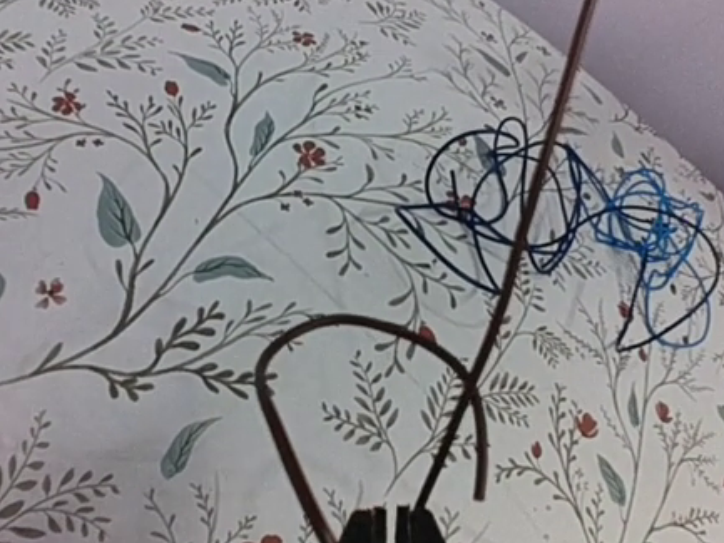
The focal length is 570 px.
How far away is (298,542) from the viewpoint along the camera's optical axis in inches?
6.00

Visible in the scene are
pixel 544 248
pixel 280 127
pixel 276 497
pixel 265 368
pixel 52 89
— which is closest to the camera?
pixel 276 497

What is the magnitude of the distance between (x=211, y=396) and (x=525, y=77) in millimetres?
317

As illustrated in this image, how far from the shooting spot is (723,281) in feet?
1.12

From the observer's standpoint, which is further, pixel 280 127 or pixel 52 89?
pixel 280 127

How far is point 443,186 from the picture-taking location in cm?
26.8

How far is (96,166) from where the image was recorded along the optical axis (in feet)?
0.64

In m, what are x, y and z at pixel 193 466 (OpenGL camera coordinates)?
(-0.049, -0.056, -0.153)

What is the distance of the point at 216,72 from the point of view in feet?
0.81

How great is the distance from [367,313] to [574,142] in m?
0.22

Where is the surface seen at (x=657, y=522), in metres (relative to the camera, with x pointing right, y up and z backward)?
(0.125, -0.109, -0.206)

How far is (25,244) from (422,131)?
0.20 meters

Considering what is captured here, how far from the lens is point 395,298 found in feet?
0.71

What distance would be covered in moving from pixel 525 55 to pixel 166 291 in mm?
336

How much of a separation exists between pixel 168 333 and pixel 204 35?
0.532 ft

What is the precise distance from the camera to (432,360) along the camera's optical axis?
0.682 ft

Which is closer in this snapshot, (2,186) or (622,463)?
(2,186)

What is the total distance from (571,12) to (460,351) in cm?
39.3

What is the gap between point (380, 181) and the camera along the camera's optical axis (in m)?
0.25

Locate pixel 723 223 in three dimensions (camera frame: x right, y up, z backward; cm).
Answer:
(29.2, 3.7, -39.7)

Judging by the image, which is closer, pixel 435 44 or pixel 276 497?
pixel 276 497

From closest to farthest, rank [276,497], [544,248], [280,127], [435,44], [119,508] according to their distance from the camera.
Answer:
[119,508] → [276,497] → [280,127] → [544,248] → [435,44]

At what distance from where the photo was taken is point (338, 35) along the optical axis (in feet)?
1.01
